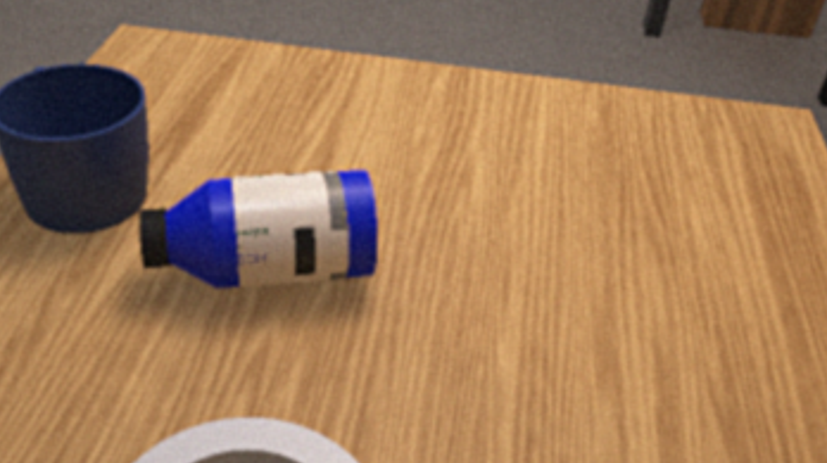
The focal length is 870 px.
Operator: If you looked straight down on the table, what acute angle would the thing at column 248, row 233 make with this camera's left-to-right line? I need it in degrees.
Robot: 13
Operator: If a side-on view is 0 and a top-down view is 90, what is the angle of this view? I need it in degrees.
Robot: 38
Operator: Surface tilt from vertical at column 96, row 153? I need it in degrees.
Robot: 2
